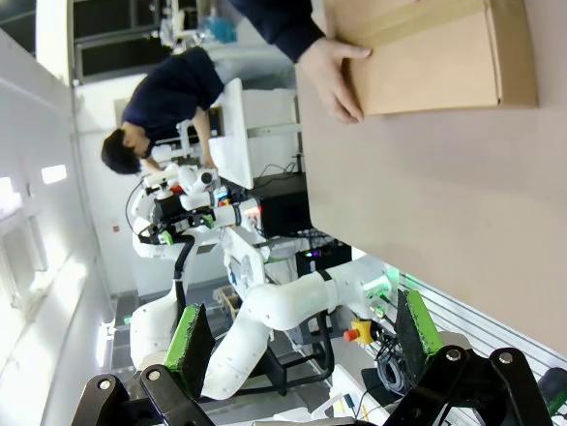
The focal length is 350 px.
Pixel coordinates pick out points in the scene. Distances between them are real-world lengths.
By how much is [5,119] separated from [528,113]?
3.56 meters

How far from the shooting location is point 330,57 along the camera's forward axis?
0.56 metres

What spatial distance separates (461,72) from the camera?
1.178 feet

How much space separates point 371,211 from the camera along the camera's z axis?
76.0 centimetres

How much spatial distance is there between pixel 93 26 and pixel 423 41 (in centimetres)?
615.4

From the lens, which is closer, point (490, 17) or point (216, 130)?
point (490, 17)

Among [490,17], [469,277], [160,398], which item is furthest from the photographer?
[469,277]

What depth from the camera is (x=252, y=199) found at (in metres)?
1.95

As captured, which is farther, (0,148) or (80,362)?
(80,362)

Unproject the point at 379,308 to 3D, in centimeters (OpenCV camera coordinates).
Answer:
(26.8, 26.4, 93.0)

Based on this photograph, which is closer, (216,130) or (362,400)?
(362,400)

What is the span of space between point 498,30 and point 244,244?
6.557ft

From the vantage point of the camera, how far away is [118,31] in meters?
4.84

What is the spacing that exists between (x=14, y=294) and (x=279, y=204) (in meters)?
2.03

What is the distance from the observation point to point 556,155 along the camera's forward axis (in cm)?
33.9

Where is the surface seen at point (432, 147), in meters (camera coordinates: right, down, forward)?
(0.251, -0.111, 0.550)

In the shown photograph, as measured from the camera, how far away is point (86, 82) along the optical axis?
4816 millimetres

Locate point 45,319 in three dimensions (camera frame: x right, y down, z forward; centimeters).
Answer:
(-209.0, 91.7, 250.0)

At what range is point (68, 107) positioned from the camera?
14.974ft

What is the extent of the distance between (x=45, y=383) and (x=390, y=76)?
295.9 centimetres

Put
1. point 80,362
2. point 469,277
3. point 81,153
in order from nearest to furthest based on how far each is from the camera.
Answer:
1. point 469,277
2. point 80,362
3. point 81,153

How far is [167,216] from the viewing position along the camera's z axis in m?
0.76

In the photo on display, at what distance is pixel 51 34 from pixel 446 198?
6.28m
